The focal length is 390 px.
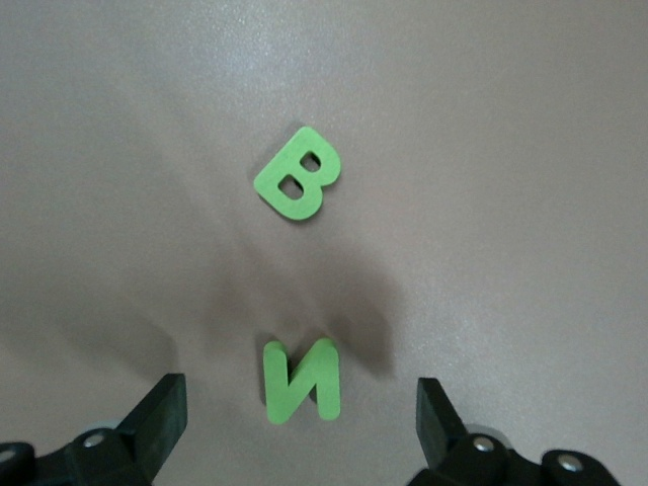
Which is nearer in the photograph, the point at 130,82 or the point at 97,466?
the point at 97,466

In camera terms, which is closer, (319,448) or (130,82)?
(130,82)

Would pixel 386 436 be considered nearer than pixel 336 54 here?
No

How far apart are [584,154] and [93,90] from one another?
0.192m

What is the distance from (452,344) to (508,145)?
85 millimetres

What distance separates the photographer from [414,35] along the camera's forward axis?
14.8 centimetres

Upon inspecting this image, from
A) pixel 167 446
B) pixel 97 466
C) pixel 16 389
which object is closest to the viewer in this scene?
pixel 97 466

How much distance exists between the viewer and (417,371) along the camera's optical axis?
166 mm

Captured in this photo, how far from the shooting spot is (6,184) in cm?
14.4

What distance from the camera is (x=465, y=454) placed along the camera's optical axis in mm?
100

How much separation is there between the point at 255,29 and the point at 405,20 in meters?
0.056

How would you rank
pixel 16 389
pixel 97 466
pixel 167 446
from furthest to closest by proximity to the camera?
pixel 16 389 > pixel 167 446 > pixel 97 466

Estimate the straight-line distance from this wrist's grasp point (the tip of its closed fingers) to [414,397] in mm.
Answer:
48

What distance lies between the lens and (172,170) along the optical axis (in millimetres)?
148

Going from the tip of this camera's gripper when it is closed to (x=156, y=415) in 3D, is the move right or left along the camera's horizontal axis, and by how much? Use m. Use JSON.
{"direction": "left", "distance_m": 0.044}

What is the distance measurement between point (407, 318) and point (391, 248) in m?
0.030

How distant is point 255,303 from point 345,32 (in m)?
0.109

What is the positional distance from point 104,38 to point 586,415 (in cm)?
25.1

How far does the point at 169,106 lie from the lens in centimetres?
14.4

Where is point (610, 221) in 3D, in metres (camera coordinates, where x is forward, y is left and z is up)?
(0.164, -0.119, 0.011)

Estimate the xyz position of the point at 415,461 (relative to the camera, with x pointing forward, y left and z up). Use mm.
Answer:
(172, -39, -94)

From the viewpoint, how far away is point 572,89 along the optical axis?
0.155m

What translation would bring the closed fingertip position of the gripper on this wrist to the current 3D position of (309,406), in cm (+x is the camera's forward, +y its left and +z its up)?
(0.1, -0.3, -0.5)

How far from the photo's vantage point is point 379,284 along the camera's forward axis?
160 mm

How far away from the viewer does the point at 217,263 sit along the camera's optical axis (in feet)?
0.504

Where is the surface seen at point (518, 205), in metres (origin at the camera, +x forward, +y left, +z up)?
(0.160, -0.079, 0.017)

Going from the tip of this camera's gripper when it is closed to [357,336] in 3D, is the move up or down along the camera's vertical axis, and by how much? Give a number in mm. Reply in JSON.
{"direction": "up", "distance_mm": 25}
